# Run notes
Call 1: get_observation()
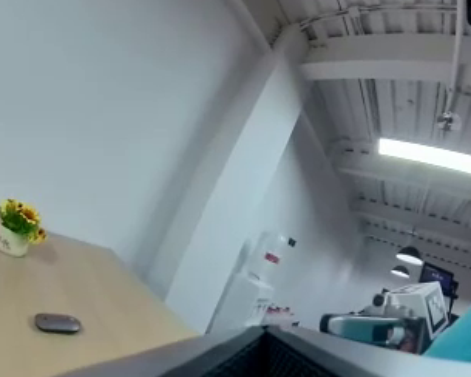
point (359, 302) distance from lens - 13.3 feet
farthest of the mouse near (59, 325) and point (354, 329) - The mouse near (59, 325)
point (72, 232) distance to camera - 3.5 feet
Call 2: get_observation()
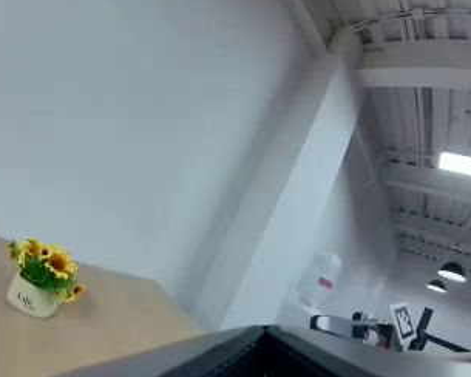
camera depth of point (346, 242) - 9.0 feet
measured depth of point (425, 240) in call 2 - 13.1 feet
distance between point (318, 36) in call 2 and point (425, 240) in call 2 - 15.8 feet
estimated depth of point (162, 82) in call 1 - 4.4 feet
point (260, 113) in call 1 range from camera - 5.5 feet
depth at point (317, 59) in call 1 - 6.0 feet
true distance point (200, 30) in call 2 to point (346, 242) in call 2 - 9.0 feet
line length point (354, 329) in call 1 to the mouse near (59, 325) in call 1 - 1.9 feet
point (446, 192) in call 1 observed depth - 8.1 feet
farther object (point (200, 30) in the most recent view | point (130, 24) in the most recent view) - Point (200, 30) in the most recent view
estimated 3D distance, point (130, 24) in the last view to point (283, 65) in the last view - 3.1 feet
